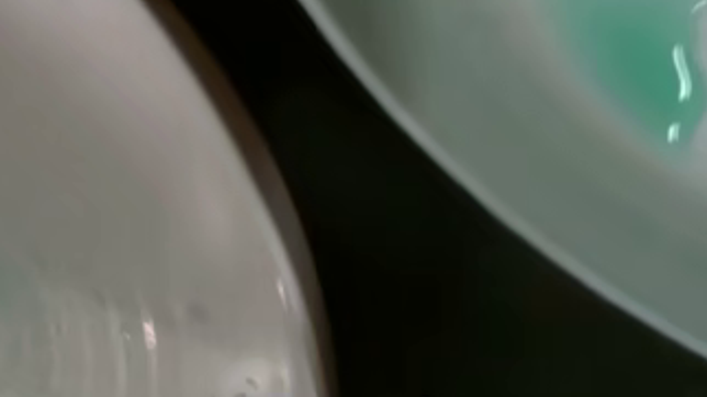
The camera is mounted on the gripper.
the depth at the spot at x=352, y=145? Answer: Around 9.7 centimeters.
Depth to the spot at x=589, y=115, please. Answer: Around 8.4 centimeters.
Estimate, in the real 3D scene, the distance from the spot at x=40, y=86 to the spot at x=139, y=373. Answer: Around 5.1 centimeters.
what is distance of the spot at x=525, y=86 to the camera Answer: Around 8.3 centimeters.
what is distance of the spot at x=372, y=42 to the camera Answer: Around 8.8 centimeters.
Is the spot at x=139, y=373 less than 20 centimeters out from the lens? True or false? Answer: True.
